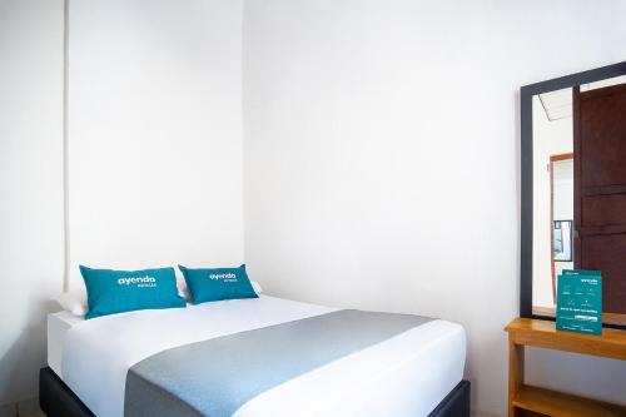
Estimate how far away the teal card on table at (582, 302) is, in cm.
174.0
